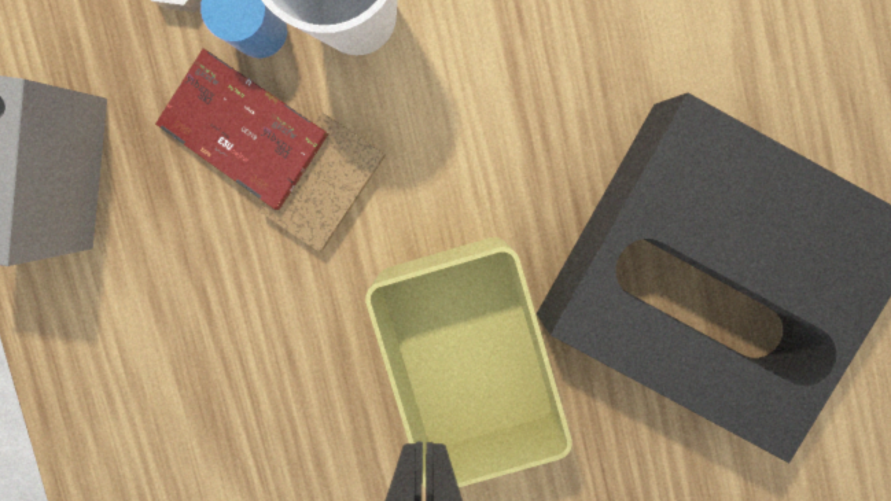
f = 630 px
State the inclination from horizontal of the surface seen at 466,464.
90°
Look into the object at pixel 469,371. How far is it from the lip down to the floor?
5 centimeters
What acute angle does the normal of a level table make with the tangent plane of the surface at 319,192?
90°
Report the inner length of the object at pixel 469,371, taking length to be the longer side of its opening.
11 centimeters
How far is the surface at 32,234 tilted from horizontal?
90°
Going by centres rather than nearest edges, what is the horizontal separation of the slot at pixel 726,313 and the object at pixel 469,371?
14 centimeters
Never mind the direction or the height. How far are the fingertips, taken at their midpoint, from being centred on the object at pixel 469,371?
4 centimeters
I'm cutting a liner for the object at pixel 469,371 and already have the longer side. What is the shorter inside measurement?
8 centimeters
